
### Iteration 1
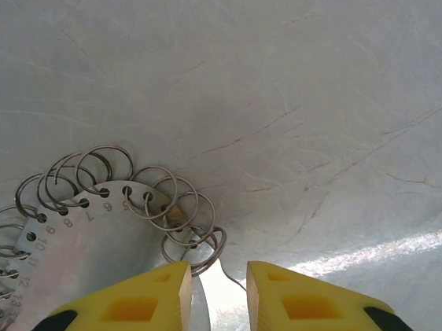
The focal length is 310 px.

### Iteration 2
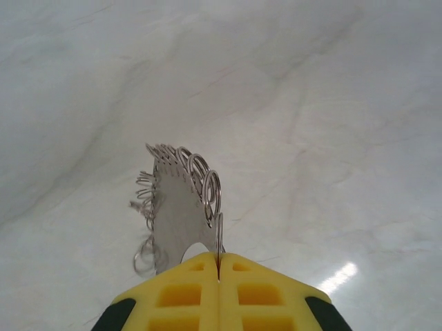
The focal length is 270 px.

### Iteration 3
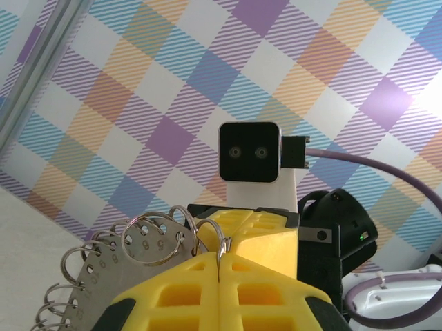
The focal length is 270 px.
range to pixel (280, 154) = 18 centimetres.
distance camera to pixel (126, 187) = 67 centimetres.
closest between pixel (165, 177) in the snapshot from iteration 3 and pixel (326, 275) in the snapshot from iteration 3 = Pixel (326, 275) in the snapshot from iteration 3.
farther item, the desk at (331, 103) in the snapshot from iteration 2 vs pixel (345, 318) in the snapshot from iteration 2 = The desk at (331, 103) in the snapshot from iteration 2.
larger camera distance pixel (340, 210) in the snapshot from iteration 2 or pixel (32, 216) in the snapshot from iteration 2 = Pixel (340, 210) in the snapshot from iteration 2.
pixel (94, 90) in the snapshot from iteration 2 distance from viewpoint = 26 centimetres.
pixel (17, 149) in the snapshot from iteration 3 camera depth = 66 centimetres.
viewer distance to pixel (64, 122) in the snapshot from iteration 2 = 25 centimetres.
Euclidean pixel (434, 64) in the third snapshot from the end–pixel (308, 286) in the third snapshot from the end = 11 centimetres.
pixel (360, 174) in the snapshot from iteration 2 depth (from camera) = 28 centimetres.
